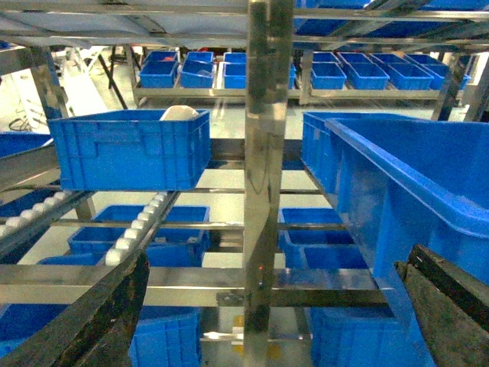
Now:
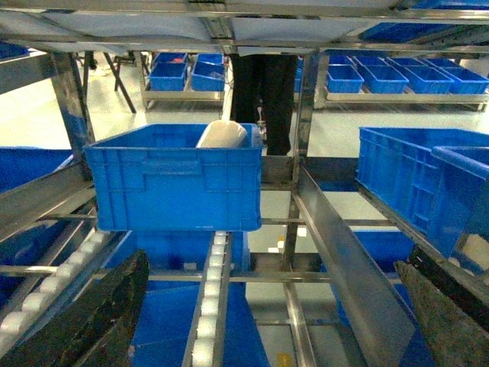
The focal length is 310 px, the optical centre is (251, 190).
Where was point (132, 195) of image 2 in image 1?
[87, 160]
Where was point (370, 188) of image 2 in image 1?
[307, 164]
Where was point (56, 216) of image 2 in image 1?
[32, 186]
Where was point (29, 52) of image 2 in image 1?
[9, 46]
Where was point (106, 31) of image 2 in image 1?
[61, 26]
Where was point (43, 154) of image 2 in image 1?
[27, 138]
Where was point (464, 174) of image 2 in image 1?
[340, 137]
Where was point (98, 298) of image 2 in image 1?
on the gripper
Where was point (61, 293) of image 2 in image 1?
[22, 229]
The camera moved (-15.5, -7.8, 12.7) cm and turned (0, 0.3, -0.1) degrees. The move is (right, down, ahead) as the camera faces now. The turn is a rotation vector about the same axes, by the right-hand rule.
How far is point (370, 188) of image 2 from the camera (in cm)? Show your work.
In image 1: (307, 164)
Lens distortion: small
With the camera's turn undone = (307, 164) rotated by (0, -0.3, 0.1) degrees = (305, 164)
Shift in x = 305 - 370 = -65 px
Pixels from centre = 305 - 251 = 54 px
Depth = (focal length * move right - pixels from centre * move ahead) / shift = (310 * (-15.5) - 54 * 12.7) / (-65) = (-4805 - 685.8) / (-65) = -5490.8 / (-65) = 84.5 cm
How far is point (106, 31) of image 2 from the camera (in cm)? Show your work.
In image 1: (61, 26)
Lens distortion: small
With the camera's turn undone = (61, 26) rotated by (0, -0.3, 0.1) degrees = (59, 25)
Shift in x = 59 - 106 = -47 px
Pixels from centre = 59 - 251 = -192 px
Depth = (focal length * move right - pixels from centre * move ahead) / shift = (310 * (-15.5) - (-192) * 12.7) / (-47) = (-4805 - (-2438.4)) / (-47) = -2366.6 / (-47) = 50.4 cm
